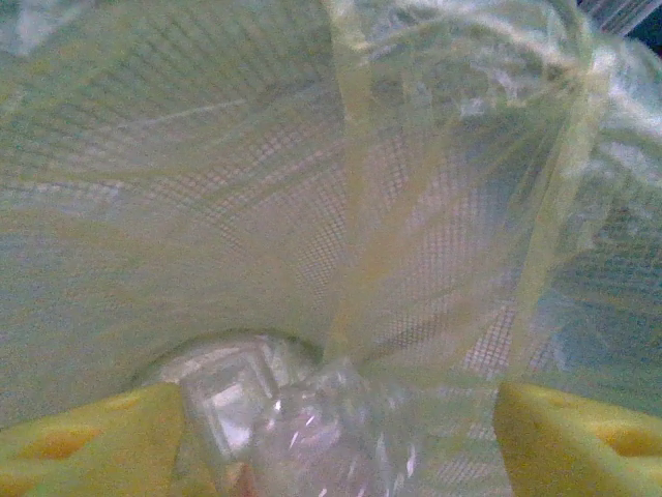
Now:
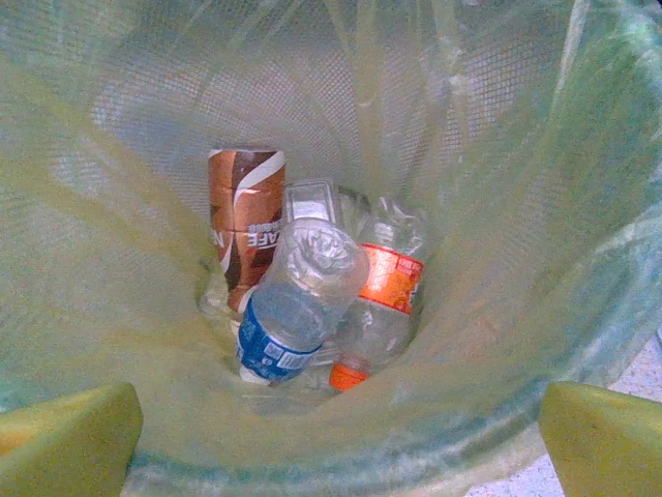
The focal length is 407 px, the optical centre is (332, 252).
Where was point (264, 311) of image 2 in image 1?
out of view
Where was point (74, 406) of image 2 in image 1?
on the gripper
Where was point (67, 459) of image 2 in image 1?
on the gripper
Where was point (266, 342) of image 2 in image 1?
out of view
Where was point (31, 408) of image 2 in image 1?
on the gripper
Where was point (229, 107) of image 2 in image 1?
[147, 298]
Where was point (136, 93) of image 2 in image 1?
out of view
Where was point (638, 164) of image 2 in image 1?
out of view
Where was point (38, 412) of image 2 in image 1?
on the gripper
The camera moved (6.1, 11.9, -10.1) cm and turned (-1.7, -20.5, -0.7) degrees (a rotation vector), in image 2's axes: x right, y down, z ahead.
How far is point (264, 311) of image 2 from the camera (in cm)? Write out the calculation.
In image 1: out of view, so can't triangulate
Depth: about 29.4 cm
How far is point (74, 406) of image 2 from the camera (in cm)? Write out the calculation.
In image 1: it moves with the camera, so can't triangulate
Depth: about 7.8 cm
